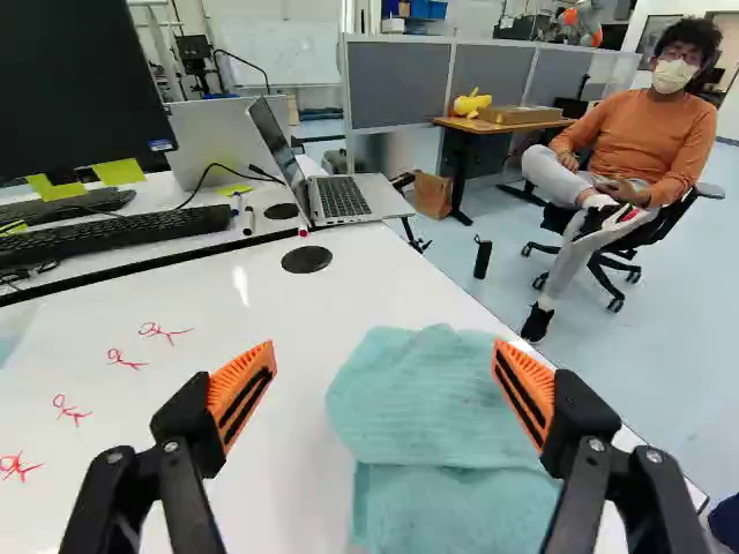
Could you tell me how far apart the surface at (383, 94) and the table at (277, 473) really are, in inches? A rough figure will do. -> 93 in
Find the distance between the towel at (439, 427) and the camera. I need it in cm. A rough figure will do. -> 21 cm
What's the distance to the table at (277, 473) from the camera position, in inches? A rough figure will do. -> 9 in
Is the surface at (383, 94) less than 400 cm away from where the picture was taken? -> yep
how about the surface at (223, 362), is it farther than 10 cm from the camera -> yep
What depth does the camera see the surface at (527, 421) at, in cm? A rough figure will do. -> 14 cm
